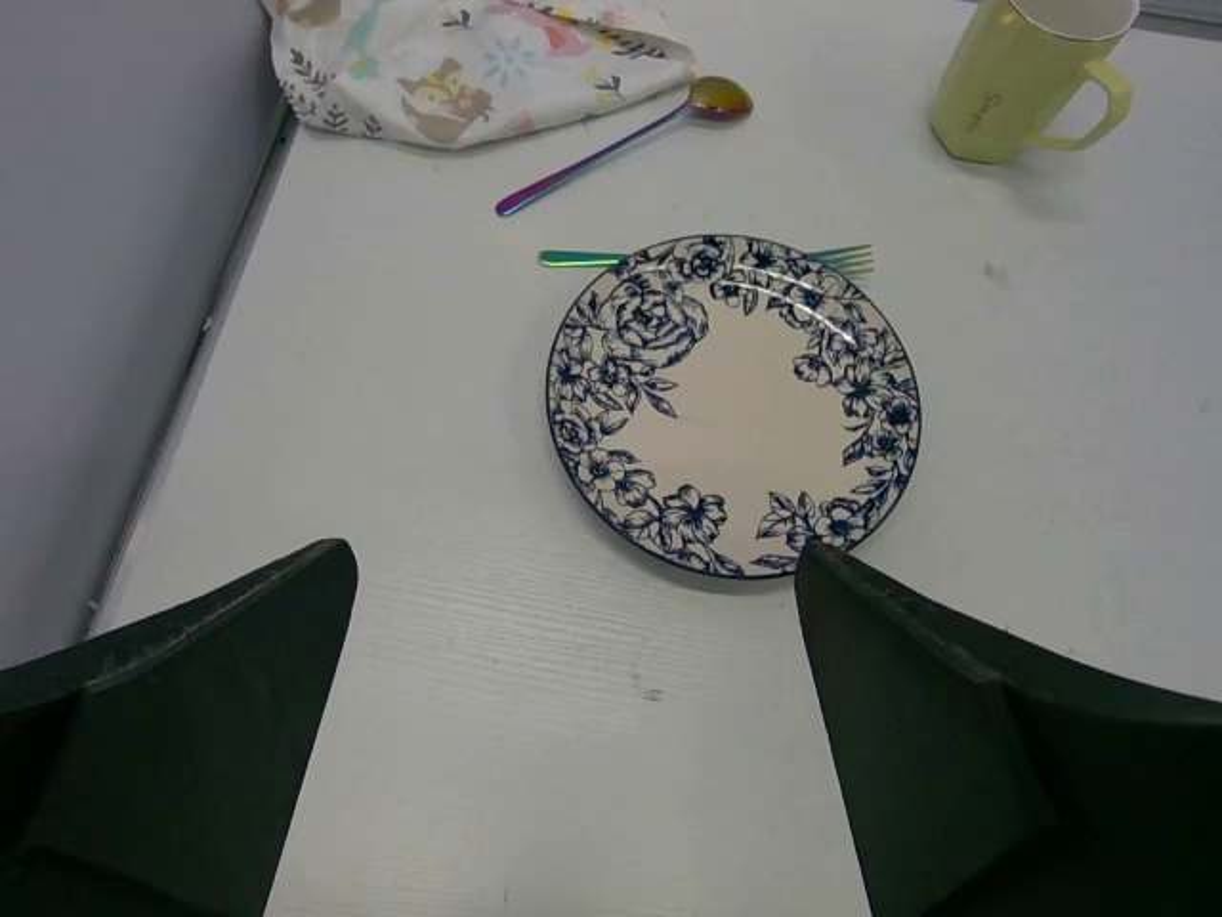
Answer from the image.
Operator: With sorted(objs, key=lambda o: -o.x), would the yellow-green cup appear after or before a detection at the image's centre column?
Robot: before
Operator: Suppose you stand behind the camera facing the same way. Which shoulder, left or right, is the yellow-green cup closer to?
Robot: right
